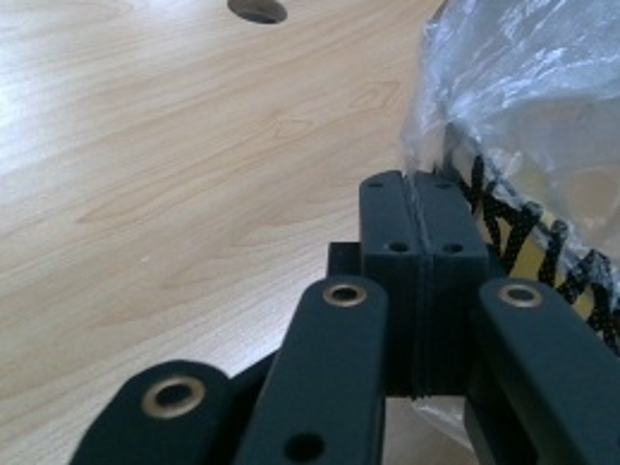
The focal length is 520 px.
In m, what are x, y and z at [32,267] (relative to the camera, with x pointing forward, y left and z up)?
(0.242, 0.120, -0.015)

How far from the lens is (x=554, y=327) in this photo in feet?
0.222

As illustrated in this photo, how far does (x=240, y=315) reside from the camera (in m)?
0.243

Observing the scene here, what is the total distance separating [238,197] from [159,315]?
82 mm

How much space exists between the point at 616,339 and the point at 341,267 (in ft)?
0.170

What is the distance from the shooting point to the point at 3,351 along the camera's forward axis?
0.709 feet

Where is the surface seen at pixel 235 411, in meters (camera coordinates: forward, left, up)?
(0.064, 0.009, -0.022)

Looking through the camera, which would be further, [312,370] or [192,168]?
[192,168]

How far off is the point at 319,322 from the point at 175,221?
0.699 feet

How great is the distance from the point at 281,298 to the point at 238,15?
27.2cm

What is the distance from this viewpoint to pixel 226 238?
27.1 cm

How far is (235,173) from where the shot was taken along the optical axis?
0.996ft

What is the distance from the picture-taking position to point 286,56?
39.6 centimetres

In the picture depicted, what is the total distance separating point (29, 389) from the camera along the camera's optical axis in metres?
0.208

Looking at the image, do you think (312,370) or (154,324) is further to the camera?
(154,324)

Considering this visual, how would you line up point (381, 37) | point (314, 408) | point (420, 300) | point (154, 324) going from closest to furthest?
point (314, 408) → point (420, 300) → point (154, 324) → point (381, 37)

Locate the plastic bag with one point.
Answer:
(594, 53)

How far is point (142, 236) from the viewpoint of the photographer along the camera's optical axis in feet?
0.865
